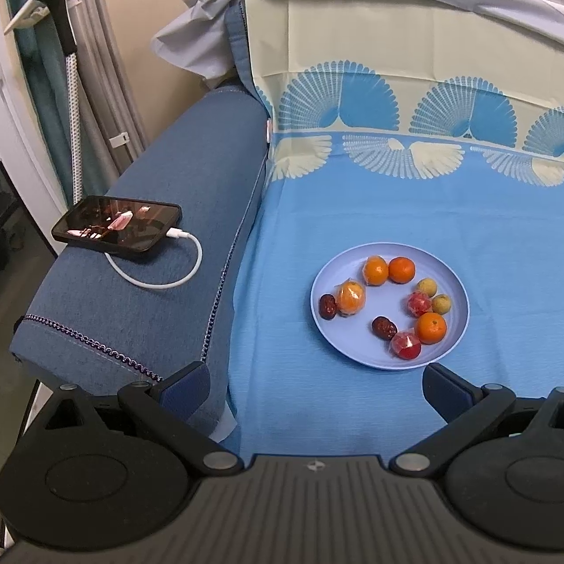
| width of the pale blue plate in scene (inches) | 8 |
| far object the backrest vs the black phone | backrest |
